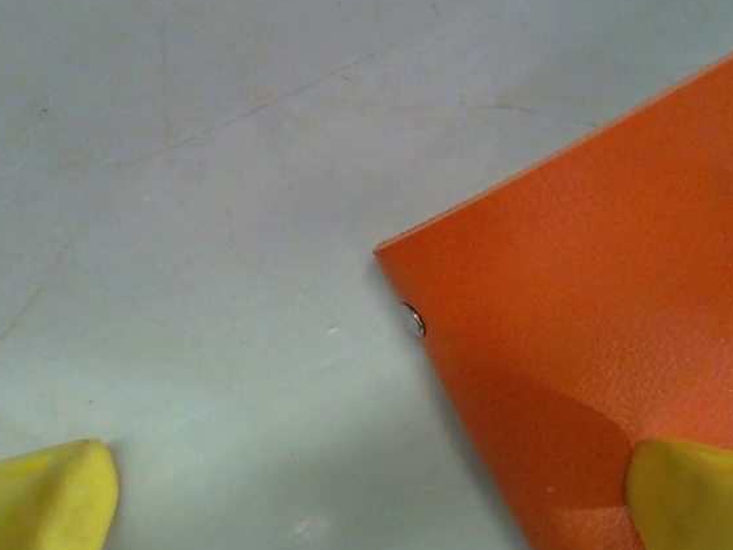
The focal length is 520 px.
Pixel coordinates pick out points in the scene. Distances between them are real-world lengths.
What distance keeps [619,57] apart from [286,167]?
0.213ft

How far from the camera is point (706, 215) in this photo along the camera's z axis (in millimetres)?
88

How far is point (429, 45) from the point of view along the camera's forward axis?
3.64 inches

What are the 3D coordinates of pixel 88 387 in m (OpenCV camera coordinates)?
(-0.051, 0.021, 0.093)

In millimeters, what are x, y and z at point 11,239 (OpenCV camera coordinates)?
(-63, -6, 90)

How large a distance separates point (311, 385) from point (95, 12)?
76mm

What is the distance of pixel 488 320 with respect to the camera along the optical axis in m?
0.089

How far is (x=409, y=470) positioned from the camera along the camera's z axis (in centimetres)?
10.0

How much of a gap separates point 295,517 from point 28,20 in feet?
0.333

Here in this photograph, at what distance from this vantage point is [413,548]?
10.1cm

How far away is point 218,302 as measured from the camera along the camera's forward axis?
94 millimetres

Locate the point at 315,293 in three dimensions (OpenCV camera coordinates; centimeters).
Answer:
(-0.9, 0.3, 9.5)

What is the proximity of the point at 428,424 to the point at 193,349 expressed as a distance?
0.046m

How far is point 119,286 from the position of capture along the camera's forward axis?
0.092 metres

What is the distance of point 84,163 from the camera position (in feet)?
0.295

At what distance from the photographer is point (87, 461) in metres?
0.085

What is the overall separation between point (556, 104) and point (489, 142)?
1.4cm
